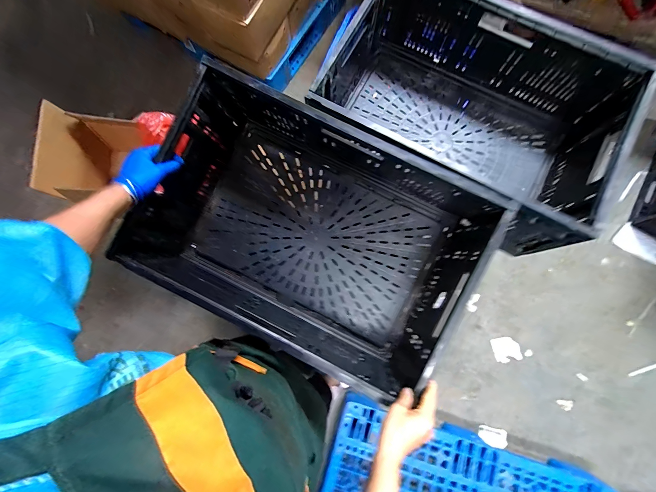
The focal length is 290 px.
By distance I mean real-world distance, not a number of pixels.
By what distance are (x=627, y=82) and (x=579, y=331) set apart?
3.509ft

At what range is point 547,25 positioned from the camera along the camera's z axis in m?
0.59

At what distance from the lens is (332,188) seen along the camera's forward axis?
707mm

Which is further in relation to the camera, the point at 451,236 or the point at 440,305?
the point at 451,236

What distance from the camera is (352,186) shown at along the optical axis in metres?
0.70

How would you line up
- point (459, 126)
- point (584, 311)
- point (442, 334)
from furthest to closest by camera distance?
point (584, 311), point (459, 126), point (442, 334)

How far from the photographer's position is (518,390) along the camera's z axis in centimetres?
121.2

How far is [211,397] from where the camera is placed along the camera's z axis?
0.815 feet

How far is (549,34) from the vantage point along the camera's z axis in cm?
59.2

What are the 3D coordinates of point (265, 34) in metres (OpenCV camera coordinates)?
(-0.242, -0.817, 1.108)

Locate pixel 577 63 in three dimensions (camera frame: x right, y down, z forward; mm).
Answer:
(544, -397, 626)

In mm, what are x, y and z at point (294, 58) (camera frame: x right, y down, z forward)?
(-160, -889, 1360)

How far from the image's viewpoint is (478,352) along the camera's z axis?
122.1 centimetres

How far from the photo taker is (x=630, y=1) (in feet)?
3.24

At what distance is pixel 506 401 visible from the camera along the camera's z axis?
3.957 ft

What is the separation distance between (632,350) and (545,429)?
532 millimetres

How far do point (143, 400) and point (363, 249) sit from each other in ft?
1.80

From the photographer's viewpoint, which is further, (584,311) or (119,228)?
(584,311)

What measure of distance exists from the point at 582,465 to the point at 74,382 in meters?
1.65

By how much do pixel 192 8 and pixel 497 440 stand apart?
2.04 m

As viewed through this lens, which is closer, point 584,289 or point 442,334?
point 442,334

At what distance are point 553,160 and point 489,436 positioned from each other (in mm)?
1074

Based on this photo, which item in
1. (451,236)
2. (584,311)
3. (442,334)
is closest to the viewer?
(442,334)
